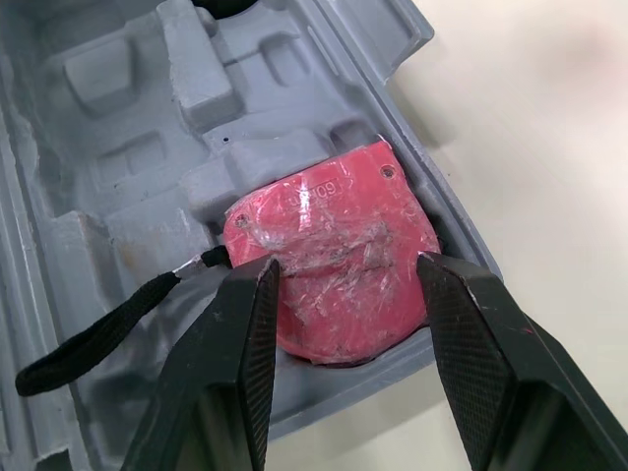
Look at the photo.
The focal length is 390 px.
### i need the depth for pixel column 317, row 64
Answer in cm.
Roughly 14.2 cm.

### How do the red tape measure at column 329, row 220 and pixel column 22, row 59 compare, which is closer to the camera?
That's the red tape measure at column 329, row 220.

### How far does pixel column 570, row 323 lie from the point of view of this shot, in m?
Maybe 0.116 m.

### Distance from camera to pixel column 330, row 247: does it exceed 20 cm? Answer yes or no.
No

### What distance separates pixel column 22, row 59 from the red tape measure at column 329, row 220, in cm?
Somewhere around 14.3 cm.

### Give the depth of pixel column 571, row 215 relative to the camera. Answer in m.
Roughly 0.127 m from the viewpoint.

